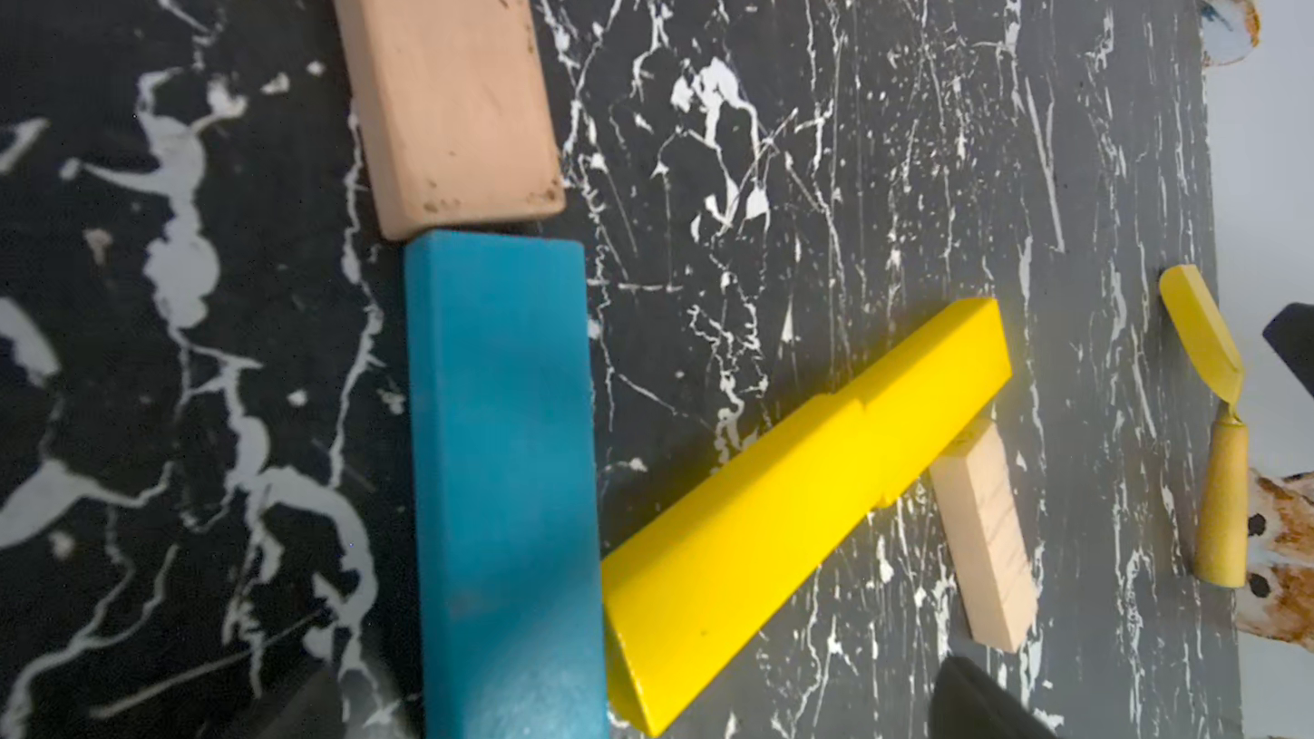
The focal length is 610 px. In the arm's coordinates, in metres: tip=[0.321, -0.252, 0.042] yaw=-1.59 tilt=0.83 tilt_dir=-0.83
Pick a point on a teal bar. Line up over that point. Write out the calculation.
Teal bar: pixel (504, 522)
Where the gripper would land: (580, 653)
Error right in the picture ~ -0.015 m
Error up in the picture ~ 0.024 m
Picture right, in the arm's axes = (cos(yaw), sin(yaw)) = (cos(-1.59), sin(-1.59)) = (-0.019, -1.000)
Picture up, in the arm's axes = (-sin(yaw), cos(yaw)) = (1.000, -0.019)
Move = error right * picture right + error up * picture up = -0.015 * (-0.019, -1.000) + 0.024 * (1.000, -0.019) = (0.024, 0.015) m
Goal = tip + move = (0.321, -0.252) + (0.024, 0.015) = (0.345, -0.237) m
Distance to move = sqrt(0.024**2 + 0.015**2) = 0.028 m
Lined up to begin with (within 0.02 m)? 0.028 >= 0.02, so no
